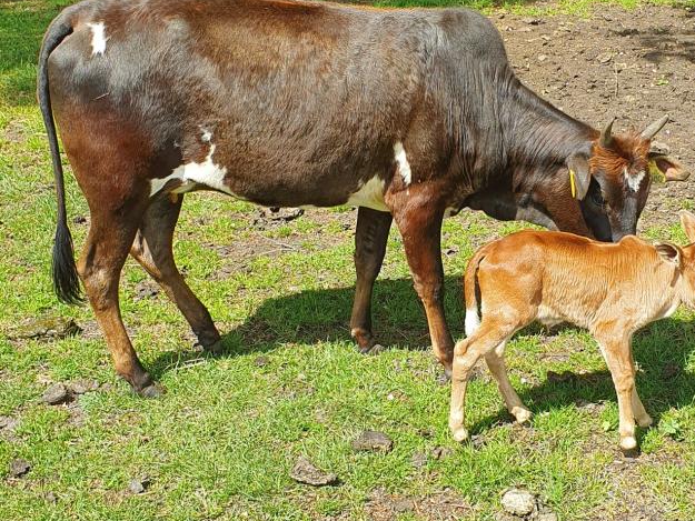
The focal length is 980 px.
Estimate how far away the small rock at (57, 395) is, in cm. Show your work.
Edge pixels: (41, 399), (73, 392)
True span: about 21.0 cm
Span in the image = sqrt((73 - 41)^2 + (399 - 392)^2) = 33 px
Distance from the camera = focal length * true span / span in the image = 980 * 21.0 / 33 = 623.6 cm
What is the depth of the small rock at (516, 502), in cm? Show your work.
Edge pixels: (500, 502), (536, 502)
True span: about 19.3 cm
Span in the image = 536 - 500 = 36 px
Distance from the camera = focal length * true span / span in the image = 980 * 19.3 / 36 = 525.4 cm
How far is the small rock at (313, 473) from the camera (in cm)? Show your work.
Edge pixels: (294, 461), (335, 484)
True span: about 25.9 cm
Span in the image = sqrt((335 - 294)^2 + (484 - 461)^2) = 47 px
Distance from the camera = focal length * true span / span in the image = 980 * 25.9 / 47 = 540.0 cm
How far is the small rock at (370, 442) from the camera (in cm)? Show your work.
Edge pixels: (351, 442), (393, 443)
True span: about 24.4 cm
Span in the image = sqrt((393 - 351)^2 + (443 - 442)^2) = 42 px
Distance from the camera = focal length * true span / span in the image = 980 * 24.4 / 42 = 569.3 cm
